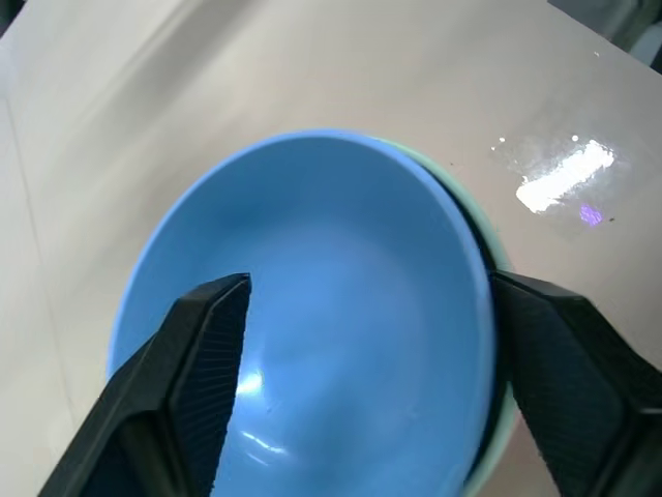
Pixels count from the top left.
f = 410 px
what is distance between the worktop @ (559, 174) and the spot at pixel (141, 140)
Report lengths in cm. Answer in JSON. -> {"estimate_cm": 31.6}
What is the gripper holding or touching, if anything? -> Apparently the rim of a bowl
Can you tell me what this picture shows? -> A close view from above of a blue bowl resting on a pale green one on a shiny, light-coloured surface, with dark gripper fingers on either side.
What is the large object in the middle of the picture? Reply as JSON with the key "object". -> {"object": "blue bowl"}
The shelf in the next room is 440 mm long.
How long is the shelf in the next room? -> The shelf in the next room is 440 mm long.
